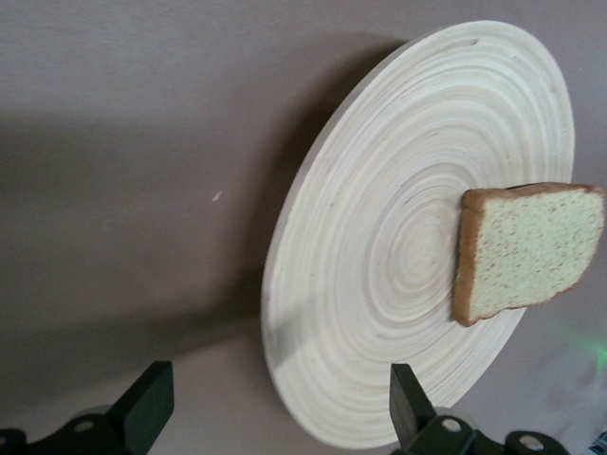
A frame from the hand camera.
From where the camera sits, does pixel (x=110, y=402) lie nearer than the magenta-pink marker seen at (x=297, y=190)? I can't find the magenta-pink marker in this picture.
Identify the one closer to the camera: the pale ringed plate seen at (x=378, y=284) or pixel (x=141, y=277). Reply in plain English. Looking at the pale ringed plate seen at (x=378, y=284) and pixel (x=141, y=277), what sits nearer the lens is pixel (x=141, y=277).
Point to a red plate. No red plate in view, so I can't say.
